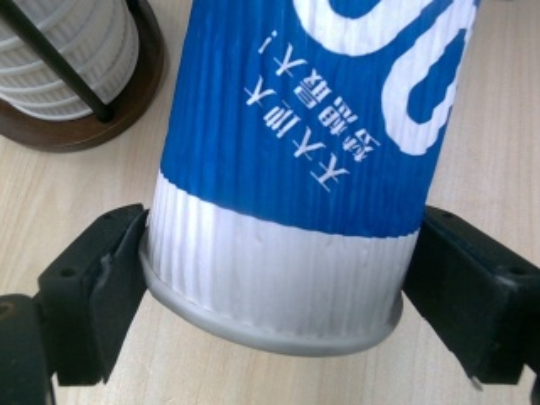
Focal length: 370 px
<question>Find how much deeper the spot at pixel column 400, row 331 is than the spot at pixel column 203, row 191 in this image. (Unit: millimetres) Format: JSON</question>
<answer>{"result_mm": 126}</answer>
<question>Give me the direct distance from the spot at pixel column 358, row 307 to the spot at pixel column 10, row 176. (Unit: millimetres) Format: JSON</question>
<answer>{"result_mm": 193}</answer>
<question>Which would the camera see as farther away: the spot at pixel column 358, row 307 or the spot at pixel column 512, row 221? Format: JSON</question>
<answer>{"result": "spot at pixel column 512, row 221"}</answer>
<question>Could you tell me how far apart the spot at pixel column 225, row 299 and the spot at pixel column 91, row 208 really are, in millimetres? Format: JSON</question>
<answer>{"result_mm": 148}</answer>
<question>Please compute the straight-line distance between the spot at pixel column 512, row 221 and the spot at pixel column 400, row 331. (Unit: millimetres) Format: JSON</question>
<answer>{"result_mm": 83}</answer>
